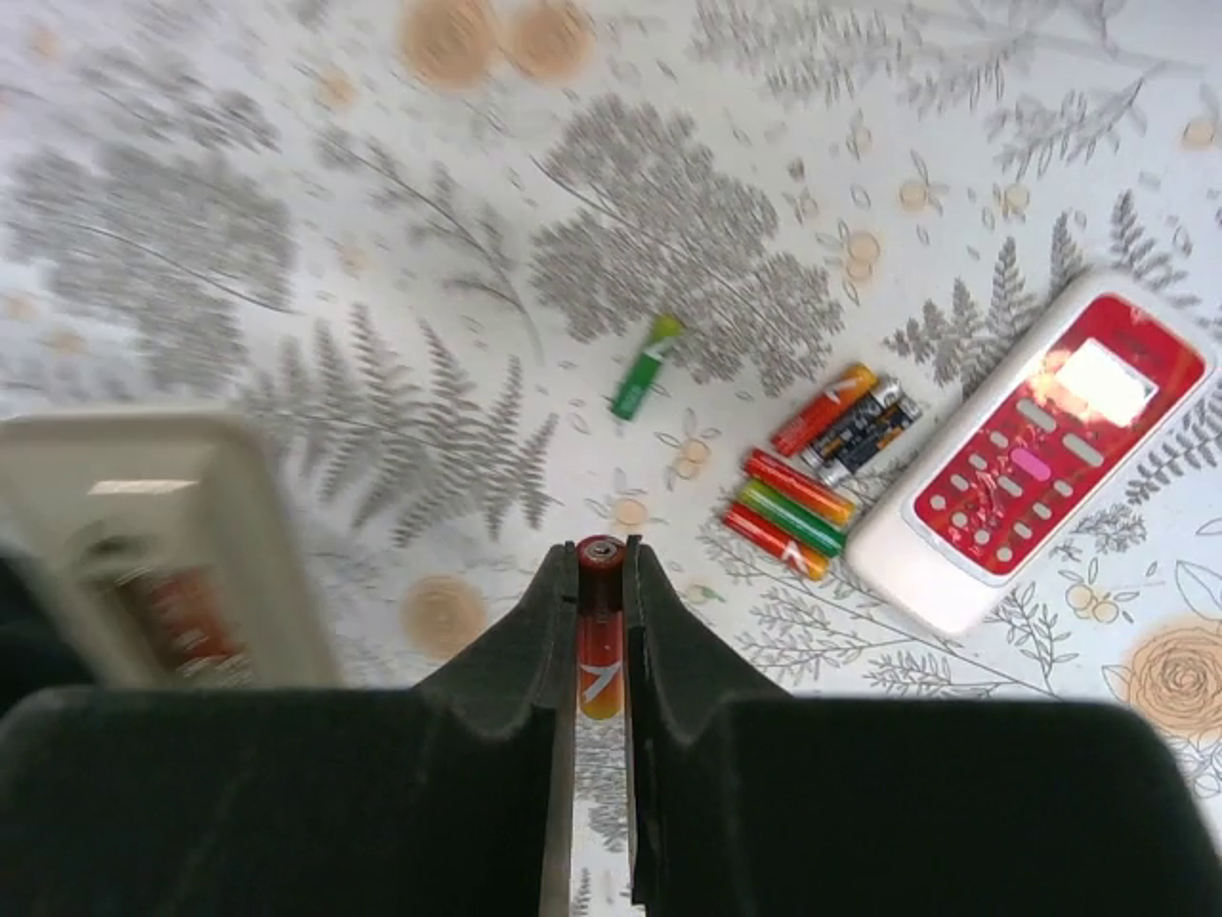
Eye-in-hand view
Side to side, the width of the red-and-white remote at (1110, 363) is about 0.051 meters.
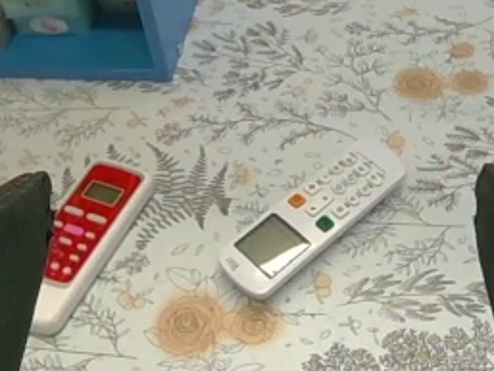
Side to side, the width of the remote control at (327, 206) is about 0.047 meters.
